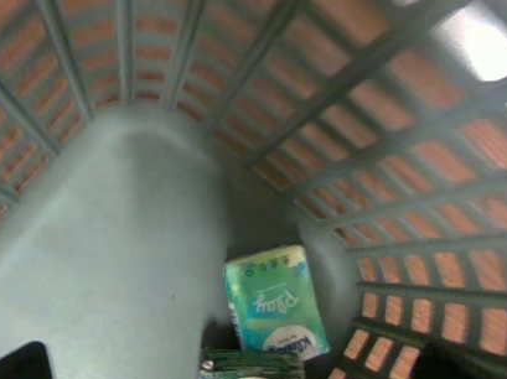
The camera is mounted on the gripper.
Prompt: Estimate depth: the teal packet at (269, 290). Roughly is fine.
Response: 26 cm

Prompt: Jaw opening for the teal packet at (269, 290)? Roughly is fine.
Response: 5 cm

